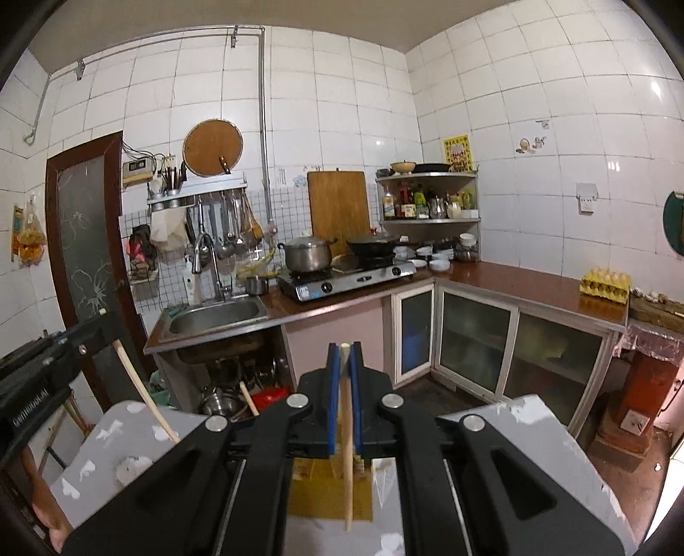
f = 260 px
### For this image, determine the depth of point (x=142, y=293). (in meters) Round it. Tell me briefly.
The estimated depth of point (x=142, y=293) from the camera is 1.25m.

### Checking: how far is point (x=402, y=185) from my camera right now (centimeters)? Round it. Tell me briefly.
From the lens, point (x=402, y=185) is about 181cm away.

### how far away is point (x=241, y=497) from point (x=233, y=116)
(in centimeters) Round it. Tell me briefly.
Measured point to point, point (x=233, y=116) and point (x=241, y=497) are 178cm apart.

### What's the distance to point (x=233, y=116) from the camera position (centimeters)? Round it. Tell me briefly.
In camera coordinates, point (x=233, y=116) has a depth of 130cm.

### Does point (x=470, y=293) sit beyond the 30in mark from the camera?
Yes

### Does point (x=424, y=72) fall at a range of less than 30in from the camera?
No

